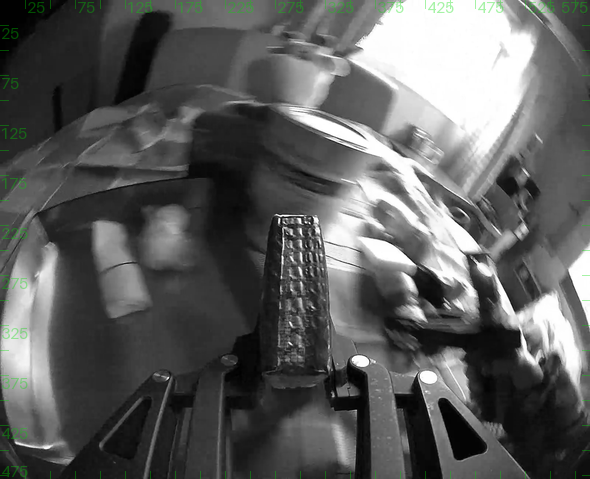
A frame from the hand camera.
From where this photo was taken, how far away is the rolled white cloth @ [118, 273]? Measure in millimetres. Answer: 169 mm
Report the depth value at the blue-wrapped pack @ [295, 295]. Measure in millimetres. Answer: 85 mm
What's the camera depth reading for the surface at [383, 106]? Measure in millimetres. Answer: 838 mm
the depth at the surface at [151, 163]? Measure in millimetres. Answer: 335 mm
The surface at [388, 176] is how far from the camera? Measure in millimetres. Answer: 595 mm
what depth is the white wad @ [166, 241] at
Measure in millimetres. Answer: 203 mm
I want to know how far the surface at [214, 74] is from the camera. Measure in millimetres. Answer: 646 mm
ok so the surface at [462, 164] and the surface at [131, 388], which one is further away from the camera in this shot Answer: The surface at [462, 164]
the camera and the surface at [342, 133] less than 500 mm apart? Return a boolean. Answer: True
